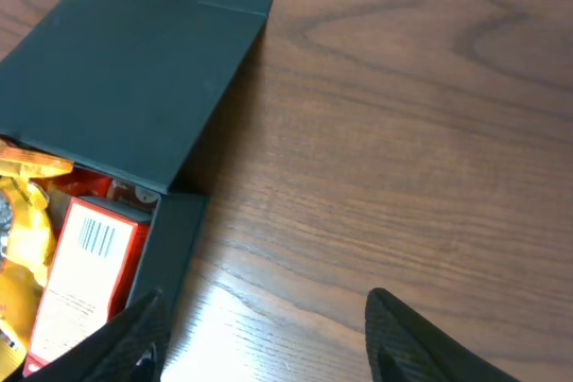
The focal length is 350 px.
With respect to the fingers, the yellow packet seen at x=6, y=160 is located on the left.
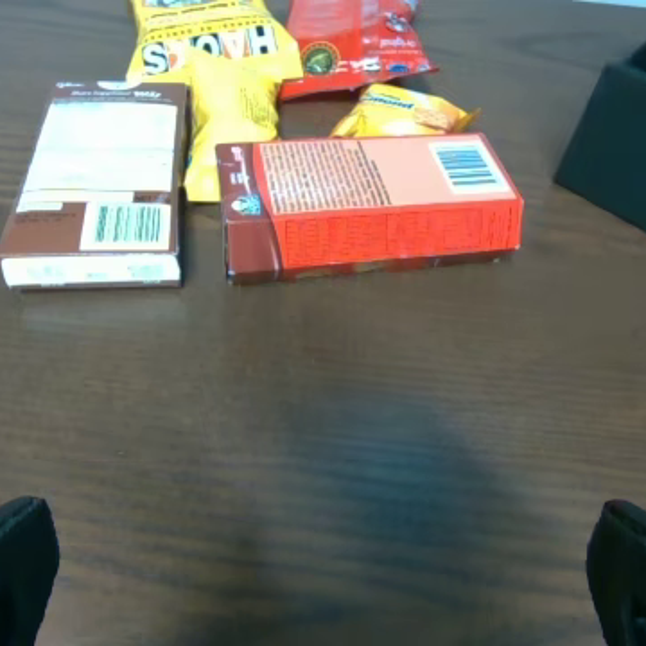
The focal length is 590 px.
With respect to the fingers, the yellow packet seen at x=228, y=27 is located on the left.
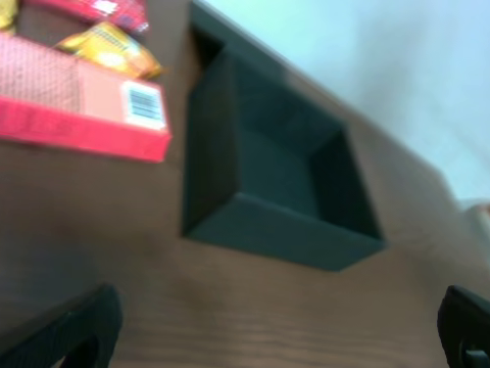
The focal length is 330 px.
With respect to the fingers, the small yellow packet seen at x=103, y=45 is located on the left.
